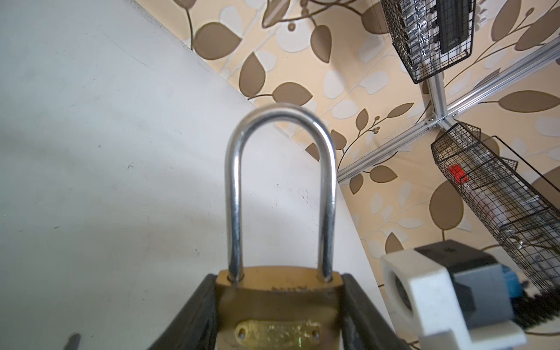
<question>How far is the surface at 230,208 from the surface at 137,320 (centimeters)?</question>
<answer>13.9</answer>
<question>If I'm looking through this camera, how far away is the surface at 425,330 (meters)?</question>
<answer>0.092</answer>
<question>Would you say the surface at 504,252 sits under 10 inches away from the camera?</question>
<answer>Nope.</answer>
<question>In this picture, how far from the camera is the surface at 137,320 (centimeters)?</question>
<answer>14.6</answer>
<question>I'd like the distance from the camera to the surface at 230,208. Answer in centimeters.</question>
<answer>8.3</answer>
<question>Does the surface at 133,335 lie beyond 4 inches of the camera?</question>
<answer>Yep.</answer>
